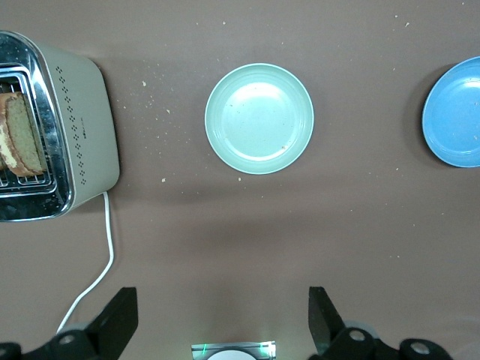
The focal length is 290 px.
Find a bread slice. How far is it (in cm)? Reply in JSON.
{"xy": [19, 151], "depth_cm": 35.1}
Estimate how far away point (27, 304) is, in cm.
64.6
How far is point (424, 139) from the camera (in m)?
0.56
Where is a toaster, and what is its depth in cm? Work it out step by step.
Position in the image: (61, 84)
Edge pixels: (59, 49), (59, 215)
Size in pixels = 215 - 49 = 166 px
Actual size ~ 23.8 cm
Depth = focal length * actual size / size in pixels = 290 * 23.8 / 166 = 41.6 cm
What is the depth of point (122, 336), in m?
0.13
